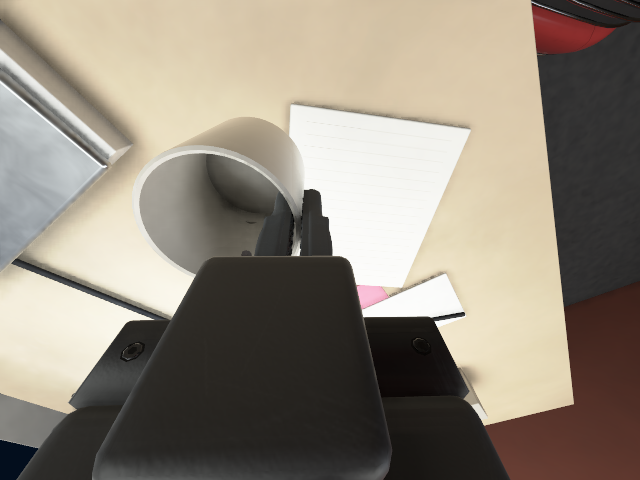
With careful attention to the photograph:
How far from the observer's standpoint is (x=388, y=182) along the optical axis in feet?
1.272

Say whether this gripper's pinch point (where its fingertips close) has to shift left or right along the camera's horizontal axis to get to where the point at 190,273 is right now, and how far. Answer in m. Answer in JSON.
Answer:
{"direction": "left", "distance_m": 0.068}

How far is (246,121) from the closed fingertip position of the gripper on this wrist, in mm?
65

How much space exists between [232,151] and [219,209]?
0.358ft

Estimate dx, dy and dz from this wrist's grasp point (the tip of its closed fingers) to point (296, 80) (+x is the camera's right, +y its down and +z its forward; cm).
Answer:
(-1.6, -17.9, 14.7)

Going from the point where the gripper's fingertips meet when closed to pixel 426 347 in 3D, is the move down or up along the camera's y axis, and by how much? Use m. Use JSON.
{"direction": "down", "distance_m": 0.053}

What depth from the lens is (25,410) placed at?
4.780 feet

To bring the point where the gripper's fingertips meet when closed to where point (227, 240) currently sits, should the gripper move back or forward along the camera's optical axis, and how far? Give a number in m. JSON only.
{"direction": "forward", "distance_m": 0.024}

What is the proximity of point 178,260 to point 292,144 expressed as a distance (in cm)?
11.4

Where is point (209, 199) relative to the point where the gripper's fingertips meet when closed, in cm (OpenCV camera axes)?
(-7.8, -0.7, 3.6)

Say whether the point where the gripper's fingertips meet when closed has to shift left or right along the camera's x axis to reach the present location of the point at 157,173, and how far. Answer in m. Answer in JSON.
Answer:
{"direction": "left", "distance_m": 0.071}

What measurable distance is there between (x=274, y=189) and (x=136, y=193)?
11.0cm

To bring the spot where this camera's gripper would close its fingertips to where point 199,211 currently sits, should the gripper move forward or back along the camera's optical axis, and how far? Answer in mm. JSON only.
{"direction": "forward", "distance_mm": 20}

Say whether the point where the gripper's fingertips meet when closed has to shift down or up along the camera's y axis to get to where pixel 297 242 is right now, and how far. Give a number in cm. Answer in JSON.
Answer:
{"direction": "down", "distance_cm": 2.8}

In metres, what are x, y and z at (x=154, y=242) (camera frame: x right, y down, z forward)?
(-0.095, 0.001, 0.140)

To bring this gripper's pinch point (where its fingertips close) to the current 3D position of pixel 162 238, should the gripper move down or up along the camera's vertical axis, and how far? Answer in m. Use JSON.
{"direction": "down", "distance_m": 0.026}

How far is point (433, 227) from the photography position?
449mm

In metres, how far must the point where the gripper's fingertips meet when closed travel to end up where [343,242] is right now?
0.292

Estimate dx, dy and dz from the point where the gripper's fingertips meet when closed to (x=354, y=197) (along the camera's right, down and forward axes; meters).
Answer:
(0.071, -0.043, 0.234)

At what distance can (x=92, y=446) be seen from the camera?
1.61 inches
